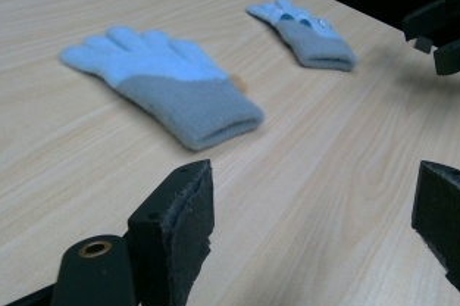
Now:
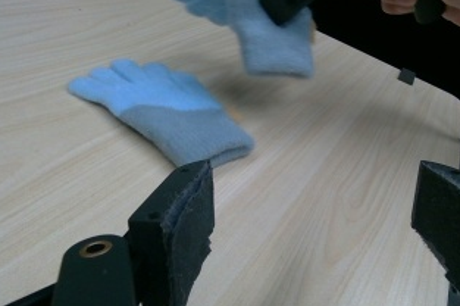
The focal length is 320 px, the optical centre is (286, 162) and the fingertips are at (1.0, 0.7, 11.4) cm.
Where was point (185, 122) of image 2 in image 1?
[188, 94]
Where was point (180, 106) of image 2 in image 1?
[182, 76]
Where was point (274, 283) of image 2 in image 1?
[289, 266]
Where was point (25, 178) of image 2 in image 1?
[16, 156]
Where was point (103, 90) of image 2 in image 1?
[98, 60]
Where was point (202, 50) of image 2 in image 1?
[205, 17]
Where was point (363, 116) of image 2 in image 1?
[380, 86]
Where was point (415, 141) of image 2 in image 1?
[434, 113]
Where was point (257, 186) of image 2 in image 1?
[268, 161]
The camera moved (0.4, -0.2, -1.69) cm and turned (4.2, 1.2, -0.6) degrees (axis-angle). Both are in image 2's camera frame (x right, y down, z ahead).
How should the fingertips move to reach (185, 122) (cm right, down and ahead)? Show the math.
Same point in image 1: (188, 94)
Lens distortion: small
With the camera's turn undone = (188, 94) rotated by (-4.2, -1.2, 0.6) degrees = (183, 117)
Shift in y = 117 − 122 = -5 px, too small to triangulate
Depth ≈ 21.0 cm
Right of the camera = (x − centre x) × depth / focal length = (185 − 286) × 21.0 / 320 = -6.6 cm
Down from the camera = (y − centre y) × depth / focal length = (122 − 162) × 21.0 / 320 = -2.6 cm
Offset = (right, down, depth) − fingertips = (-6.6, -2.6, 21.0) − (1.0, 0.7, 11.4) = (-7.6, -3.3, 9.6) cm
Between the fingers? no
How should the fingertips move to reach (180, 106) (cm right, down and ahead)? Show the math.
Same point in image 1: (182, 76)
Lens distortion: small
With the camera's turn undone = (182, 76) rotated by (-4.2, -1.2, 0.6) degrees = (177, 99)
Shift in y = 99 − 106 = -7 px, too small to triangulate
Depth ≈ 22.7 cm
Right of the camera = (x − centre x) × depth / focal length = (180 − 286) × 22.7 / 320 = -7.5 cm
Down from the camera = (y − centre y) × depth / focal length = (106 − 162) × 22.7 / 320 = -4.0 cm
Offset = (right, down, depth) − fingertips = (-7.5, -4.0, 22.7) − (1.0, 0.7, 11.4) = (-8.5, -4.7, 11.3) cm
Between the fingers? no
